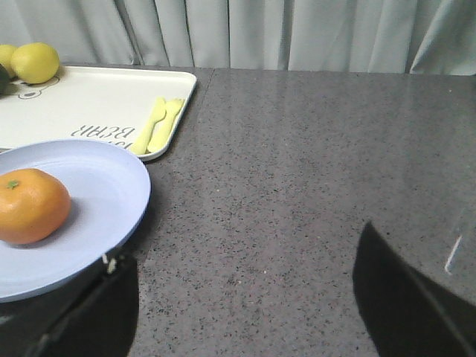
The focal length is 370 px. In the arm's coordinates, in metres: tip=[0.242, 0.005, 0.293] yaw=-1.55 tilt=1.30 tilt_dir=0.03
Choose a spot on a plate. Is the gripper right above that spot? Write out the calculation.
Plate: pixel (97, 193)
Spot straight below the gripper: below the picture
Error right in the picture: about -0.169 m
Error up in the picture: about 0.248 m
Picture right, in the arm's axes = (cos(yaw), sin(yaw)) = (cos(-1.55), sin(-1.55)) = (0.021, -1.000)
Picture up, in the arm's axes = (-sin(yaw), cos(yaw)) = (1.000, 0.021)
Move = error right * picture right + error up * picture up = -0.169 * (0.021, -1.000) + 0.248 * (1.000, 0.021) = (0.244, 0.174) m
New position = tip + move = (0.242, 0.005) + (0.244, 0.174) = (0.486, 0.179) m
Distance to move = sqrt(0.244^2 + 0.174^2) = 0.300 m
Lined up (within 0.02 m)? 0.300 >= 0.02, so no
